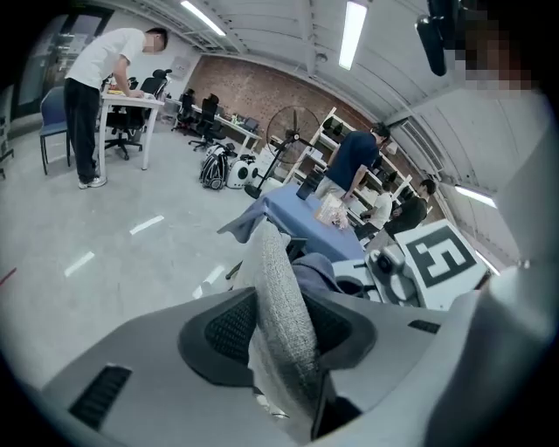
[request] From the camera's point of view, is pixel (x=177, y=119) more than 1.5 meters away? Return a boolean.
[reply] true
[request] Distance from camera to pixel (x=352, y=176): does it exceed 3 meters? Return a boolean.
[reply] false
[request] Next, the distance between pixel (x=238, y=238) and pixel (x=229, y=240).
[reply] 0.45 meters
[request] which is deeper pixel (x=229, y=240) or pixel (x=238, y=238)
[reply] pixel (x=229, y=240)
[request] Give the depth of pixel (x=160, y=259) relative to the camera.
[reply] 0.67 meters
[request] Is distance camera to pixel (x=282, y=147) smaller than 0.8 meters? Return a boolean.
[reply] false
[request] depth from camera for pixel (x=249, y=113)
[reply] 2.67 meters
